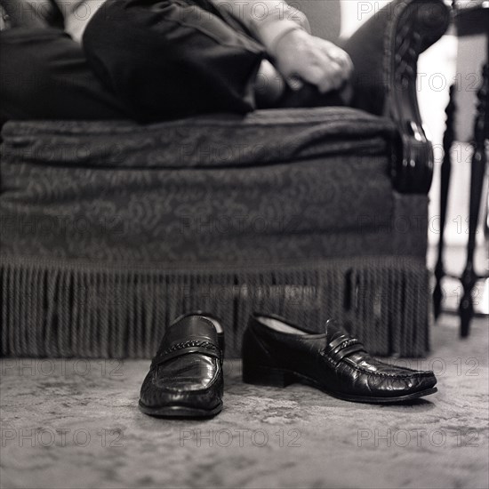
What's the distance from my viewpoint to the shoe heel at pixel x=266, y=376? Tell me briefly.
Roughly 135 centimeters from the viewpoint.
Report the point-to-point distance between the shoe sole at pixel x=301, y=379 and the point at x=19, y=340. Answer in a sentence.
They're about 45 centimeters apart.
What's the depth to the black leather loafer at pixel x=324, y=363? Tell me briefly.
128 centimeters from the camera.
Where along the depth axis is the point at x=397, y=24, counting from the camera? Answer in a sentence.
The point at x=397, y=24 sits about 155 centimeters away.
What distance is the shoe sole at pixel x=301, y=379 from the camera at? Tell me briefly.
Looks like 134 centimeters.
